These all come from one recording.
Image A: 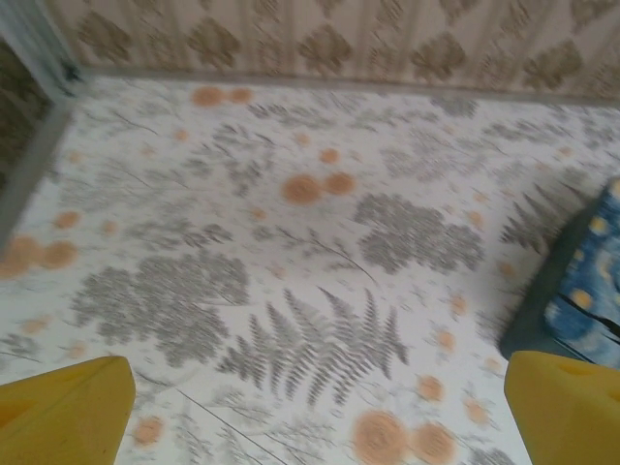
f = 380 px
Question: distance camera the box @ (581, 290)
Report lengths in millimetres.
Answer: 264 mm.

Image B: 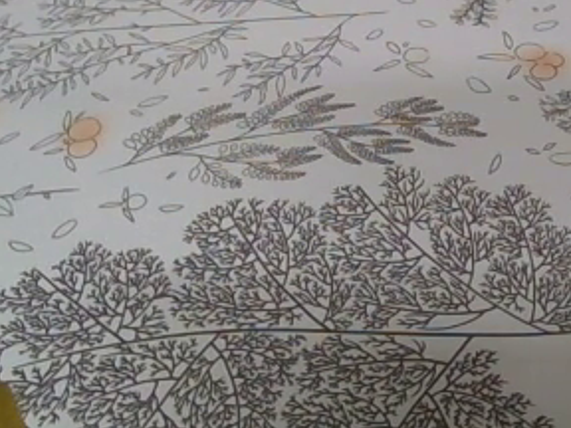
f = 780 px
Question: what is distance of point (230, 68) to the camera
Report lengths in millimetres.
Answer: 257 mm.

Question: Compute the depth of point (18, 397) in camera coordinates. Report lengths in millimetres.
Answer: 200 mm.

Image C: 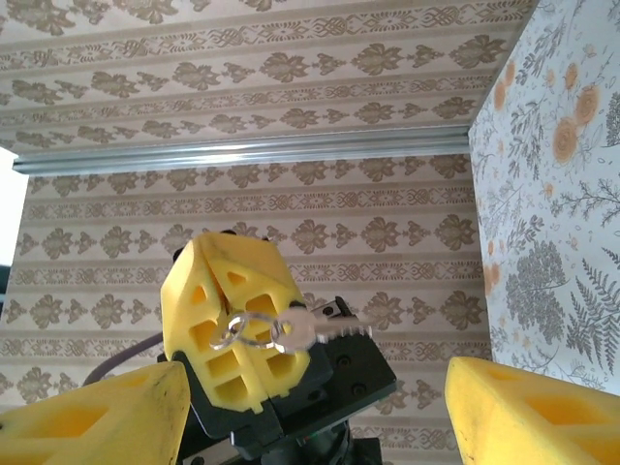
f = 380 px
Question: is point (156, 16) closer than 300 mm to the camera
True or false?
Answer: False.

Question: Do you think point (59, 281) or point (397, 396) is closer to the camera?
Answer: Point (397, 396).

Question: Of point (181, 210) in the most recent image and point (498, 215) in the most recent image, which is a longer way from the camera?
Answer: Point (181, 210) in the most recent image.

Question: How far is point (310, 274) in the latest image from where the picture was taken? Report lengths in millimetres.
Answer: 718 mm.

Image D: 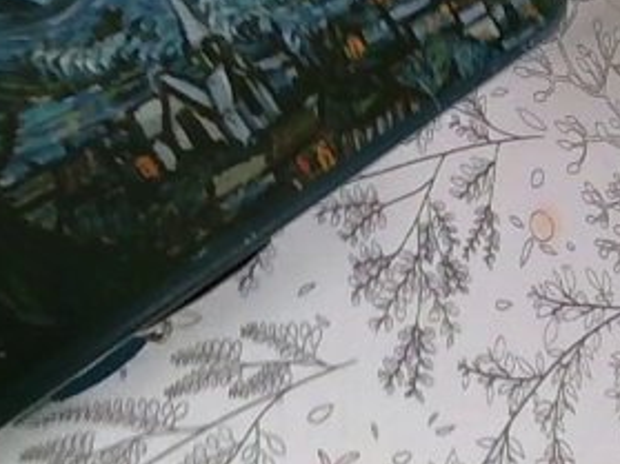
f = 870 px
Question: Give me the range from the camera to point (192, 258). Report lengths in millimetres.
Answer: 100 mm.

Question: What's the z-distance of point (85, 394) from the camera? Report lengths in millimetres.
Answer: 167 mm.

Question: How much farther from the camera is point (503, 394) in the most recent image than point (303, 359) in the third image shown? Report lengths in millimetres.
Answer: 77 mm.

